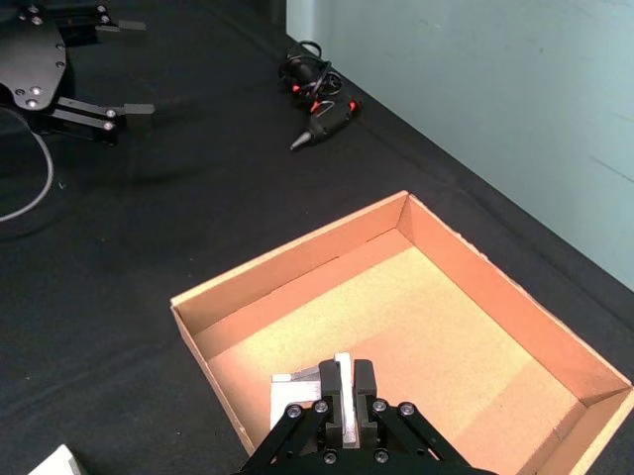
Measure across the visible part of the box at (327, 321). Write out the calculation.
Actual size ≈ 25.8 cm
Endpoints: (173, 309), (584, 343)
Apparent size = sqrt((584 - 173)^2 + (343 - 309)^2) = 412 px
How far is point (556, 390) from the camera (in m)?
0.264
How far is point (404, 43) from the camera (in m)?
0.765
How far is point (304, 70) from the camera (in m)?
0.446
